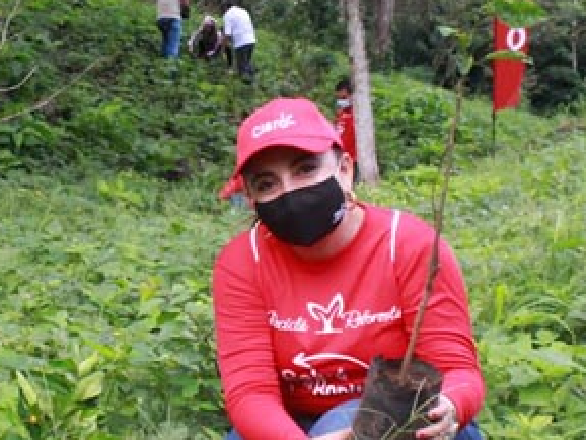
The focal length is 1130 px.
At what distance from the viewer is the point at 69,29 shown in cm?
1479

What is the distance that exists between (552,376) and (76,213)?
5115mm

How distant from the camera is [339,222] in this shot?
2.85m

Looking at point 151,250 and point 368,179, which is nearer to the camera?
point 151,250

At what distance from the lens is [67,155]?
415 inches

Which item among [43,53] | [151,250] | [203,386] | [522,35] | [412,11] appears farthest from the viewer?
[412,11]

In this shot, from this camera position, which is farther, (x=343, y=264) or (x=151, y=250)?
(x=151, y=250)

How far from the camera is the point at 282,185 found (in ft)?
9.19

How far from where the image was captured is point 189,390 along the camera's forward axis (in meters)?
3.40

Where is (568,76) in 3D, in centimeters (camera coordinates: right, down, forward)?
(686, -366, 2978)

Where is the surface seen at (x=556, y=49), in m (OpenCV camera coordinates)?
(6.97, -4.60, 31.60)

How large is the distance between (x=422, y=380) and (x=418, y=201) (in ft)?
20.7

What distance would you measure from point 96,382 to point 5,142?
735cm

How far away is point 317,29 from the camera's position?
19596 millimetres

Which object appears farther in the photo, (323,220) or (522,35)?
(522,35)

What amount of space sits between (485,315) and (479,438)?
1725 millimetres

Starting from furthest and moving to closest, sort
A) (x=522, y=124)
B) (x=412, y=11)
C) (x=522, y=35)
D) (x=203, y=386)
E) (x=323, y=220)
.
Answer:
(x=412, y=11) → (x=522, y=124) → (x=522, y=35) → (x=203, y=386) → (x=323, y=220)

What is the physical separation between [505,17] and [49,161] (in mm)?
8290

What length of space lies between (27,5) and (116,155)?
186 inches

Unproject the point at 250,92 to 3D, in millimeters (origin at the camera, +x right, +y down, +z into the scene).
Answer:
(-587, -1735, 15329)

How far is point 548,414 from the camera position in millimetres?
3345

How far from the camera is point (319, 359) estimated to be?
9.52 feet

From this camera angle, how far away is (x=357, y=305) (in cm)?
288
